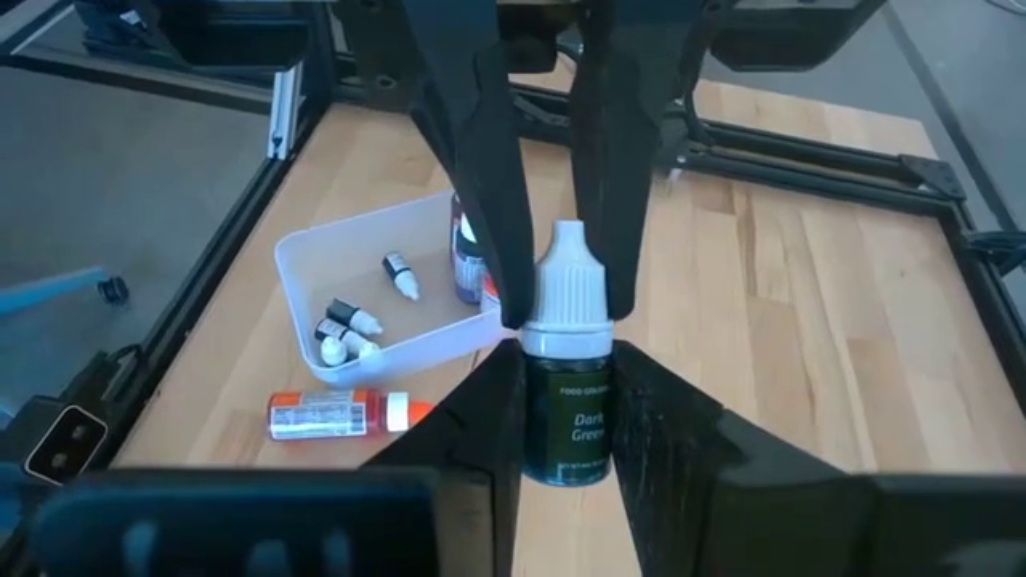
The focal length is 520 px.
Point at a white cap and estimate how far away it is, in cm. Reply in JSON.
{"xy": [568, 287], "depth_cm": 9.7}
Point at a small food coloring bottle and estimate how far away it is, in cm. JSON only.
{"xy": [571, 420], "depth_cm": 9.5}
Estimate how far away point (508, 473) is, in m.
0.082
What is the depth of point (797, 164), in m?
0.610
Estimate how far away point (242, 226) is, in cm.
49.1
